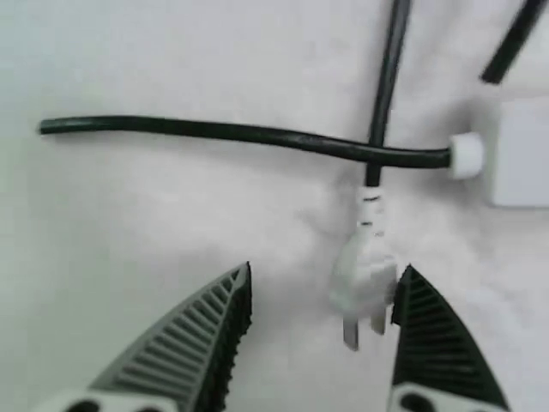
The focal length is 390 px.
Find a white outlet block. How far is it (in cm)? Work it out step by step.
Position in the image: (523, 154)
Edge pixels: (510, 101), (510, 207)
Apparent size = 207 - 101 = 106 px
Actual size ≈ 2.9 cm
Depth = focal length · actual size / apparent size = 390 · 2.9 / 106 = 10.7 cm
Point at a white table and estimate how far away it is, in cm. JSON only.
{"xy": [128, 223], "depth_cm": 15.9}
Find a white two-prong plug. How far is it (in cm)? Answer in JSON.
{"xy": [364, 279], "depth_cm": 12.9}
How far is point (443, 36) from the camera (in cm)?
12.1
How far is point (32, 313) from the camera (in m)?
0.183
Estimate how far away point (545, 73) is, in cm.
11.9
